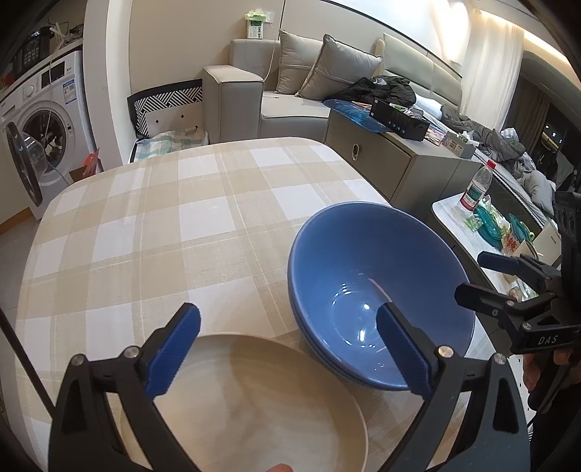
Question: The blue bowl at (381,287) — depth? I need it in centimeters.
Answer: 22.4 cm

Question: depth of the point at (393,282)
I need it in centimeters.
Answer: 22.0 cm

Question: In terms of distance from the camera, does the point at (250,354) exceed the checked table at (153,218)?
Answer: no

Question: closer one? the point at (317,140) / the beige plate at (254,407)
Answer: the beige plate at (254,407)

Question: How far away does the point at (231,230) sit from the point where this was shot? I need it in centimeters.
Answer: 29.3 cm

